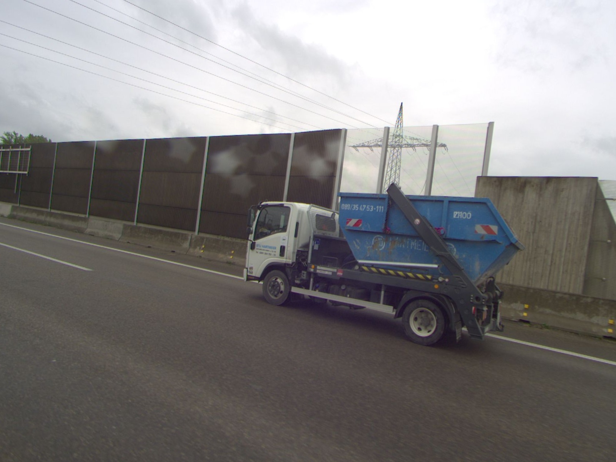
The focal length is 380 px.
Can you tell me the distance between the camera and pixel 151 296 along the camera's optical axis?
749 cm

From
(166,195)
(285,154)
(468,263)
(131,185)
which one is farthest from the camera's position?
(131,185)

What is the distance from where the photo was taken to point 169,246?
20009mm

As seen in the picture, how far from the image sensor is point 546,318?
10204mm

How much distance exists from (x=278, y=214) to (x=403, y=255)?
9.12 feet

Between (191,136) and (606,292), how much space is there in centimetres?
2086

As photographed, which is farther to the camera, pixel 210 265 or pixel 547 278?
pixel 210 265

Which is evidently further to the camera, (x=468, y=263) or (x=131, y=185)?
(x=131, y=185)

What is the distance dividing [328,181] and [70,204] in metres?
23.3

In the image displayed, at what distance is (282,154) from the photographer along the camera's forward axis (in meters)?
18.6

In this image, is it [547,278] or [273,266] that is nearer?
[273,266]

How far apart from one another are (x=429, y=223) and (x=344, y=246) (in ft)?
5.91

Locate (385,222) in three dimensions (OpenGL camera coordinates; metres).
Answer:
(1.45, 0.15, -7.06)

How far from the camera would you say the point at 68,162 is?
30.8 meters

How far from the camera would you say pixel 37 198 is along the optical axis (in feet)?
110

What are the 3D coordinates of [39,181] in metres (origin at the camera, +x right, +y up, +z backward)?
(-22.39, 3.97, -33.57)

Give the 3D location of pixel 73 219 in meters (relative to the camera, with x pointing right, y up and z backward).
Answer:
(-15.48, 0.73, -26.34)

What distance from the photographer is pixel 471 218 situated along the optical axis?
6187mm

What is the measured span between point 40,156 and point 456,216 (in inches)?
1470

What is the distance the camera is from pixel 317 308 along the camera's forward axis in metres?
8.36

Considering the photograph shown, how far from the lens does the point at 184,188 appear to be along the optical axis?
22.5 m

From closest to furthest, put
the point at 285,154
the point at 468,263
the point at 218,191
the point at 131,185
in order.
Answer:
the point at 468,263, the point at 285,154, the point at 218,191, the point at 131,185

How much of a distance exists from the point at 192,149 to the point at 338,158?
32.9 ft
